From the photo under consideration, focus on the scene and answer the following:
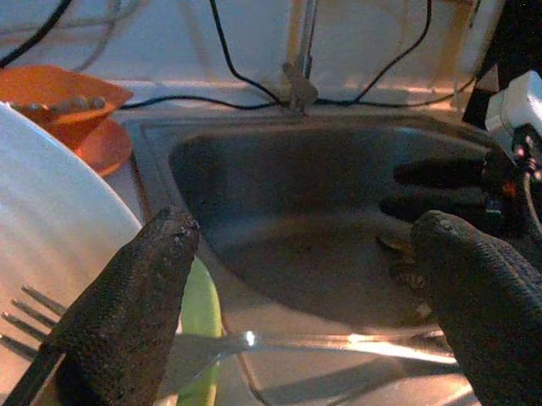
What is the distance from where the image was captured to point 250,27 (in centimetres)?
50.4

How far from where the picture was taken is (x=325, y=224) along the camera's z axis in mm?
589

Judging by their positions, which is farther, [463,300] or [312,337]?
[312,337]

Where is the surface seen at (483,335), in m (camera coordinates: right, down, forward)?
(0.044, 0.027, 0.071)

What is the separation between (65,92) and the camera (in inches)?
13.79

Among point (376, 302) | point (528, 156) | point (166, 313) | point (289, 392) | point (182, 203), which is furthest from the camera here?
point (376, 302)

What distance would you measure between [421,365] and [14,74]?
1.404ft

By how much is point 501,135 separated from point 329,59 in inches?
17.86

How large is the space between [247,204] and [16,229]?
37.9 centimetres

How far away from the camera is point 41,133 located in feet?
0.462

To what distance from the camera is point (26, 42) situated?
359 millimetres

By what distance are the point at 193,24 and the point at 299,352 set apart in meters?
0.453

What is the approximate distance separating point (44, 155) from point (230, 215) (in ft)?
1.175

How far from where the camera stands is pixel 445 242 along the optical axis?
0.283 ft

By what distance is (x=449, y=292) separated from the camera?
3.26 inches

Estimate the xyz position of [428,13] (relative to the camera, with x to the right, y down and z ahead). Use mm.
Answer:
(283, -354, 624)

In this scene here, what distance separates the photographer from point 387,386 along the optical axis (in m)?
0.159

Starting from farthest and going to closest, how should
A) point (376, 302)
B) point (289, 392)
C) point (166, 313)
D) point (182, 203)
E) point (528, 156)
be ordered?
point (376, 302)
point (182, 203)
point (528, 156)
point (289, 392)
point (166, 313)

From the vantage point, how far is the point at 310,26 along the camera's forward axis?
1.620 ft

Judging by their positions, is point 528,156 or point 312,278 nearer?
point 528,156

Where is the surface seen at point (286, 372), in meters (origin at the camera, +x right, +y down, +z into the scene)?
(0.006, 0.077, 0.158)

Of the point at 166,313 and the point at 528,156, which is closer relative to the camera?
the point at 166,313

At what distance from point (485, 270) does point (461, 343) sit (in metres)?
0.019
